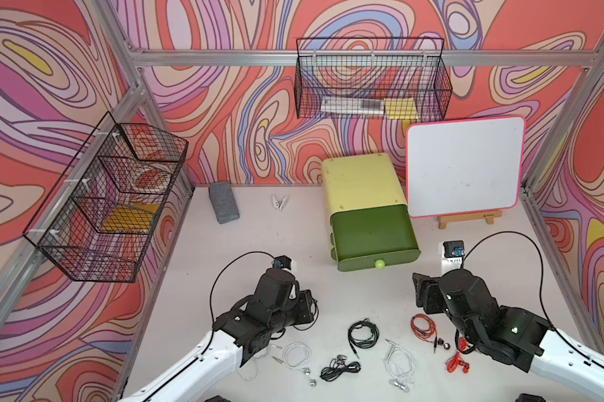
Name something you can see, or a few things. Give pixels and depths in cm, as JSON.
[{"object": "red earphones coiled", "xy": [423, 326], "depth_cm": 91.0}, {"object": "grey sponge block", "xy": [223, 196], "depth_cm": 116.1}, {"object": "wooden easel stand", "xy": [489, 217], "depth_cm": 109.0}, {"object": "pink framed whiteboard", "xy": [453, 166], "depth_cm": 102.2}, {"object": "white earphones", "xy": [401, 363], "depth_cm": 85.4}]
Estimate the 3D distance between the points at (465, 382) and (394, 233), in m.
0.387
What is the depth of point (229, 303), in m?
0.641
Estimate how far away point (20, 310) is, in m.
0.630
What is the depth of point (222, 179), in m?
1.238
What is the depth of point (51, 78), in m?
0.678
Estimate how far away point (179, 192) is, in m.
1.215
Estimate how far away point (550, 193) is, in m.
1.152
